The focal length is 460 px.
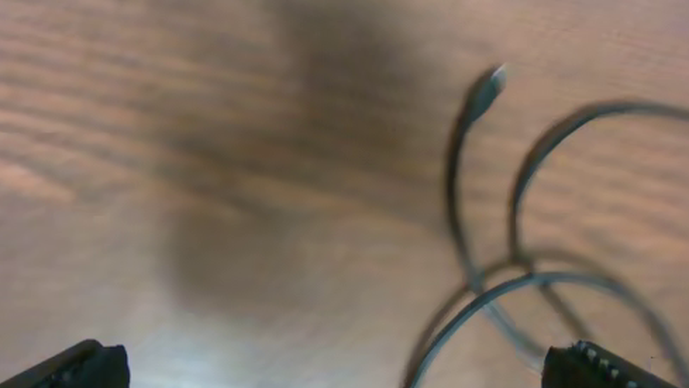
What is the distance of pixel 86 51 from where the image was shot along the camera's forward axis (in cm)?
20.8

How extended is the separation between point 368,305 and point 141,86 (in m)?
0.145

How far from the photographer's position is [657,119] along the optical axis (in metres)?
0.255

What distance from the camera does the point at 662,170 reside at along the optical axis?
250 mm

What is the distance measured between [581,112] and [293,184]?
159 millimetres

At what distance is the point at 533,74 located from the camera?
246 millimetres

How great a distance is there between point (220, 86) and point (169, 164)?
0.043 m

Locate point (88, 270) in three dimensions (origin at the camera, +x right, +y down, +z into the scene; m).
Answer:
(-0.110, 0.033, 0.192)

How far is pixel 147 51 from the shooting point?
0.697 ft

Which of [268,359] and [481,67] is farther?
[481,67]

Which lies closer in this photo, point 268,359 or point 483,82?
point 268,359

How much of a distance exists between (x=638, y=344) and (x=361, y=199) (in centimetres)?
16.0

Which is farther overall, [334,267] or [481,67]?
[481,67]

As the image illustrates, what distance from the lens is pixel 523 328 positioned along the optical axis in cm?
22.1

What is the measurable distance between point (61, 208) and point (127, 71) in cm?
6.8

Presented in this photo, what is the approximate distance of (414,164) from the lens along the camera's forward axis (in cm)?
22.6

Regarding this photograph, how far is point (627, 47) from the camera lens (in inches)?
10.22

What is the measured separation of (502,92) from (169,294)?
0.625ft

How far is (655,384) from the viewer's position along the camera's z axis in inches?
2.91

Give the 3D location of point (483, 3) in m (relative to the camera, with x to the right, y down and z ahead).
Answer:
(0.075, -0.102, 0.248)

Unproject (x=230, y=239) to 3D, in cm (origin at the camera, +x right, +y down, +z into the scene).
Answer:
(-5.1, 2.0, 20.4)
